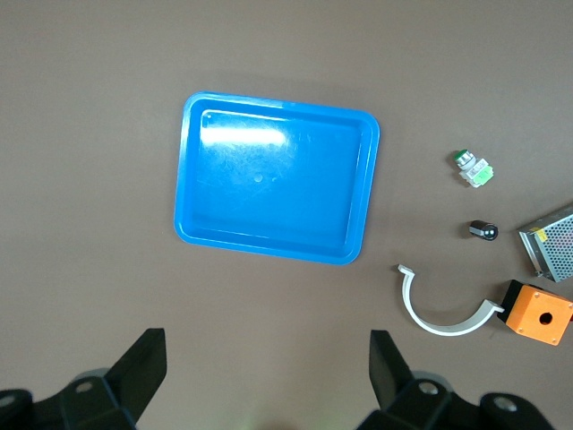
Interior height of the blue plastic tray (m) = 0.026
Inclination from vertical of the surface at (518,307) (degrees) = 4
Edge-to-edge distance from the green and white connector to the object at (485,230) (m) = 0.059
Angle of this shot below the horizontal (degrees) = 81
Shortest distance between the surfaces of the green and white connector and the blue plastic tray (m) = 0.130
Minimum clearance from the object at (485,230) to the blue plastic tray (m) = 0.181
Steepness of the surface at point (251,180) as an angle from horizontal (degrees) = 0
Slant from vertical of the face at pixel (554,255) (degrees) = 86
